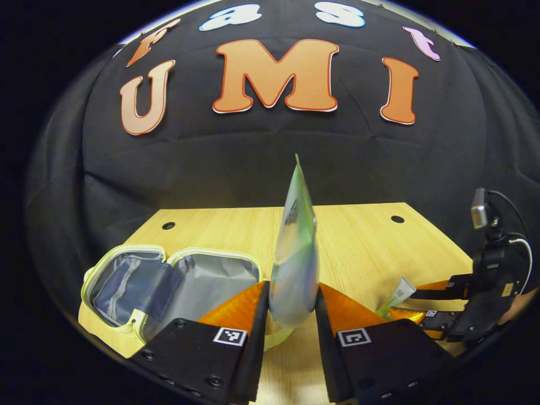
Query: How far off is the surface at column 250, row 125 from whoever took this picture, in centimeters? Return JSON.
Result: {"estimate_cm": 50.6}
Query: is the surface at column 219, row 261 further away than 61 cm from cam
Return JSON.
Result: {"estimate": false}
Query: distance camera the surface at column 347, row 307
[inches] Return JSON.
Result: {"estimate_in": 3.5}
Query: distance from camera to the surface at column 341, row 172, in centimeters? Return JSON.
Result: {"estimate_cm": 58.8}
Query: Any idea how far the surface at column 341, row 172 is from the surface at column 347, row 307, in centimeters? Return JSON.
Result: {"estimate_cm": 57.4}
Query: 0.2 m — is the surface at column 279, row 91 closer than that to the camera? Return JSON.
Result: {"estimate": false}
